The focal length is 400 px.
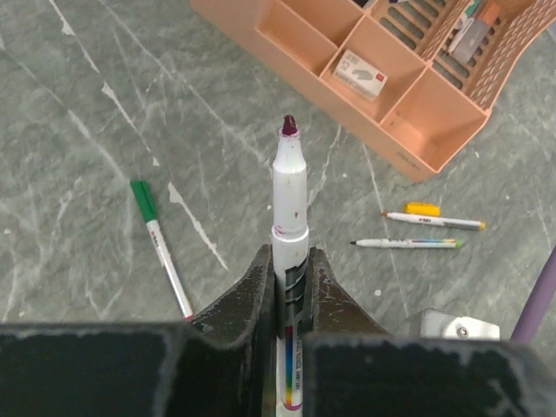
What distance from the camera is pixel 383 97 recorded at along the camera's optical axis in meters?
0.43

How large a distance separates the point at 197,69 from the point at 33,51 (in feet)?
0.49

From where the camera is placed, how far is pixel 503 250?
46.1 centimetres

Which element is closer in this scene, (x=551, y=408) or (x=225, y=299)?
(x=551, y=408)

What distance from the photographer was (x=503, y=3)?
0.53 m

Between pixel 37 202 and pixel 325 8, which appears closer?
pixel 37 202

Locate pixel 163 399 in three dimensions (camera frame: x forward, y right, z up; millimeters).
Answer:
(33, -9, -16)

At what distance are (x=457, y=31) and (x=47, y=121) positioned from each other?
492 mm

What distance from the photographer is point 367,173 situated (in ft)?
1.45

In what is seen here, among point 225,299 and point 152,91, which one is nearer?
point 225,299

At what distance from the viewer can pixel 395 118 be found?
46.5 cm

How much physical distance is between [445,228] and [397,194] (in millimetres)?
72

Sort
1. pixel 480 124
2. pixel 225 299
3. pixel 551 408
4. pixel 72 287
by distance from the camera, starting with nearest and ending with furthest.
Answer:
pixel 551 408
pixel 225 299
pixel 72 287
pixel 480 124

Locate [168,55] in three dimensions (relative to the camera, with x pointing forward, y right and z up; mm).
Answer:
(422, -112, 158)

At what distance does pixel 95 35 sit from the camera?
0.41 m

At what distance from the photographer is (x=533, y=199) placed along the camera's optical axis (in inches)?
19.25

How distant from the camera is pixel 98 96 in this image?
0.40m

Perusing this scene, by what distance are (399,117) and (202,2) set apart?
25.3 cm

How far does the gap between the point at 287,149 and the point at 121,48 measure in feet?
1.27

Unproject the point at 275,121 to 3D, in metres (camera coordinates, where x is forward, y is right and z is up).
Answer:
(0.432, -0.001, 0.094)

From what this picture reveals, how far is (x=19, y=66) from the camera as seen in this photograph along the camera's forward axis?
1.267ft

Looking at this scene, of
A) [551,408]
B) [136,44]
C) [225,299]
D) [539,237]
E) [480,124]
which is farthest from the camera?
[539,237]

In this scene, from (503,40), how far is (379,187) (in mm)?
278
